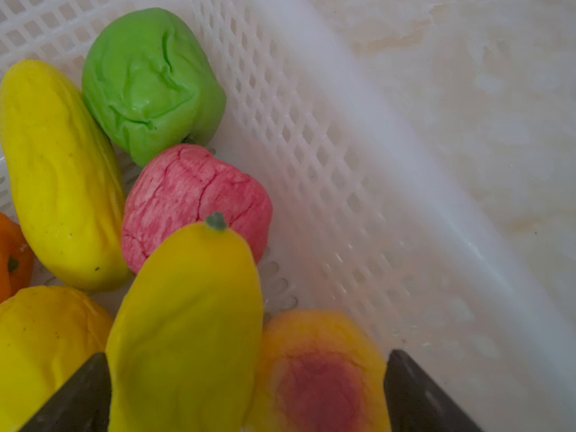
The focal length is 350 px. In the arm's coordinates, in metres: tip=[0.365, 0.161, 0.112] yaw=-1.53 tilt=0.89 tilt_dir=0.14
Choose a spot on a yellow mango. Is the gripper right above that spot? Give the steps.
Yellow mango: at (183, 361)
Going straight down, the gripper lands at: (247, 365)
Error right in the image ≈ -0.017 m
Error up in the image ≈ 0.002 m
Image right, in the arm's axes = (cos(yaw), sin(yaw)) = (cos(-1.53), sin(-1.53)) = (0.041, -0.999)
Image up, in the arm's axes = (-sin(yaw), cos(yaw)) = (0.999, 0.041)
Move = error right * image right + error up * image up = -0.017 * (0.041, -0.999) + 0.002 * (0.999, 0.041) = (0.001, 0.017) m
New position = tip + move = (0.365, 0.161) + (0.001, 0.017) = (0.366, 0.178) m
Distance to move = sqrt(0.001^2 + 0.017^2) = 0.017 m
Lined up (within 0.02 m)? 0.017 < 0.02, so yes
